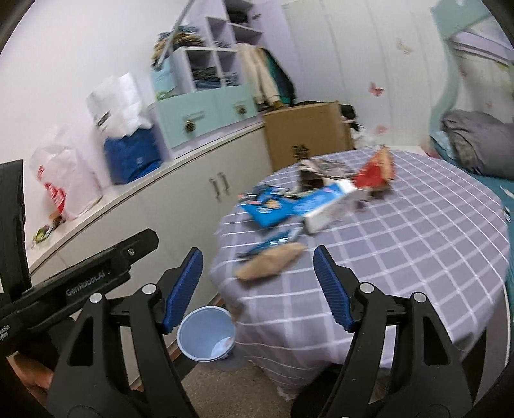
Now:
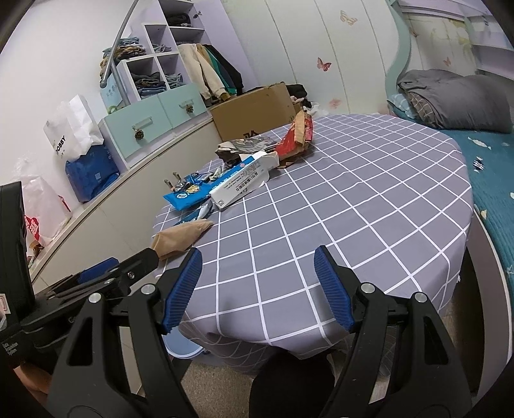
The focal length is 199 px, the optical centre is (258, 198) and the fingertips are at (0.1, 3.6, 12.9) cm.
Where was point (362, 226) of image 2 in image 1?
[441, 270]
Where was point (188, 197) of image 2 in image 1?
[271, 213]
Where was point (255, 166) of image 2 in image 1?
[349, 197]
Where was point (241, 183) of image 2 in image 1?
[333, 211]
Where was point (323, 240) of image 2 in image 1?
[412, 280]
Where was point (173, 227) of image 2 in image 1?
[272, 248]
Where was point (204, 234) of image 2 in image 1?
[298, 259]
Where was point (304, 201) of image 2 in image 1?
[393, 241]
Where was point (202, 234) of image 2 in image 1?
[296, 258]
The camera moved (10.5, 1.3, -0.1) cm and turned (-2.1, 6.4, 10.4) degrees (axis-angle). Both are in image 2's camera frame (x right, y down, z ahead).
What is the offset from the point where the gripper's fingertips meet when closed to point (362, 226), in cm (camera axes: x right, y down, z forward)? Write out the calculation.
Same point in image 1: (441, 270)
Lens distortion: too large to triangulate
Depth by eye: about 16.8 cm
Right of the camera: about 9.9 cm
Down from the camera: about 2.6 cm
Offset = (right, down, depth) - fingertips = (9.9, 2.6, 16.8) - (0.1, 3.6, 12.9) = (9.8, -1.0, 3.9) cm
Between the fingers? no
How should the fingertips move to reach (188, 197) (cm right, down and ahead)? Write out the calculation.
Same point in image 1: (271, 213)
Lens distortion: small
With the camera's turn undone = (271, 213) rotated by (2.1, -6.4, -10.4) degrees = (251, 205)
Shift in x = 251 - 188 = 63 px
Pixels from centre = 251 - 258 = -7 px
Depth = (focal length * move right - pixels from centre * move ahead) / shift = (199 * 10.5 - (-7) * (-0.1)) / 63 = (2089.5 - 0.7) / 63 = 2088.8 / 63 = 33.2 cm
Right of the camera: about -12.2 cm
Down from the camera: about -0.2 cm
Offset = (right, down, depth) - fingertips = (-12.2, -0.2, 33.2) - (0.1, 3.6, 12.9) = (-12.3, -3.8, 20.3) cm
Between the fingers? no
